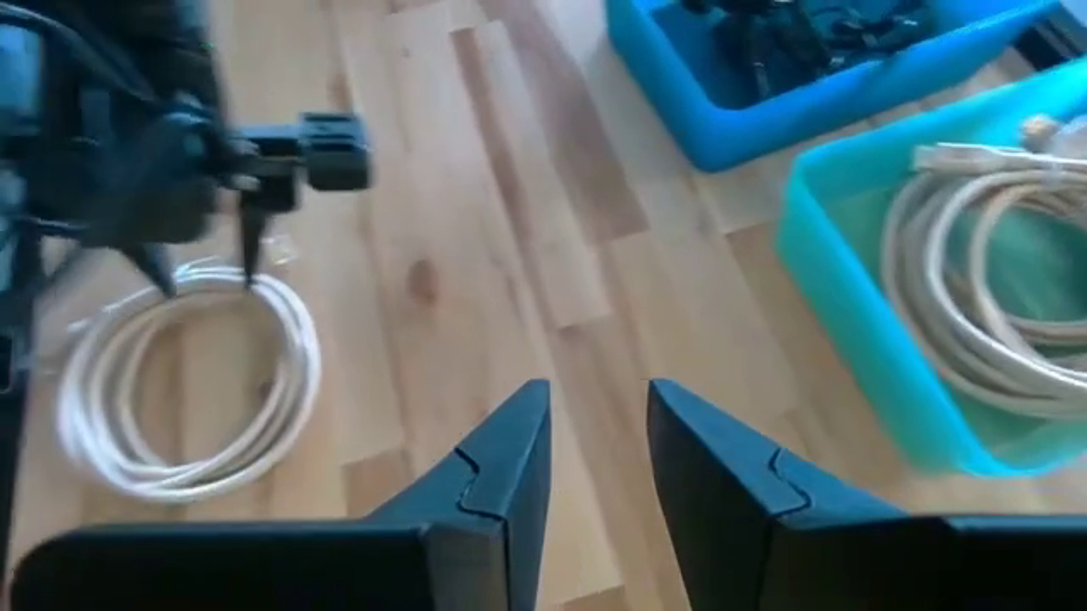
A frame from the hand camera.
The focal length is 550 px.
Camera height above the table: 318 mm
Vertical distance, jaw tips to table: 210 mm
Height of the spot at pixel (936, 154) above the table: 55 mm
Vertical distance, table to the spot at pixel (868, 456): 0 mm
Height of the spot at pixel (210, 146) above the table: 157 mm
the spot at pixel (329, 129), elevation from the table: 105 mm
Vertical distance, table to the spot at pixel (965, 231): 44 mm
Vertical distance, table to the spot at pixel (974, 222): 50 mm
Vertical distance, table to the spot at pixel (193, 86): 153 mm
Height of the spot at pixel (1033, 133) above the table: 48 mm
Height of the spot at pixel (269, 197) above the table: 96 mm
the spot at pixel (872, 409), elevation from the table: 0 mm
